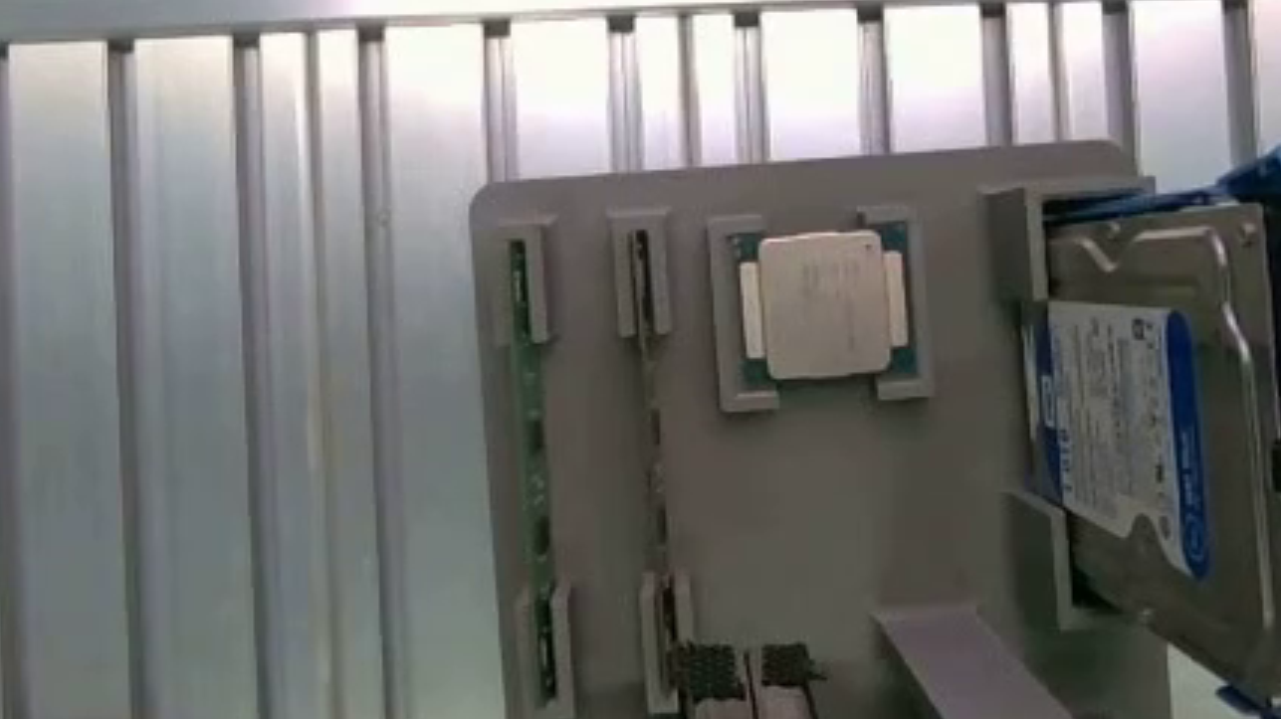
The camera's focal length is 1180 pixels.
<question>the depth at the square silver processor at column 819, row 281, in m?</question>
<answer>roughly 0.353 meters</answer>
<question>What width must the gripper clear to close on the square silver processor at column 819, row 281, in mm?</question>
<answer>roughly 38 millimeters</answer>
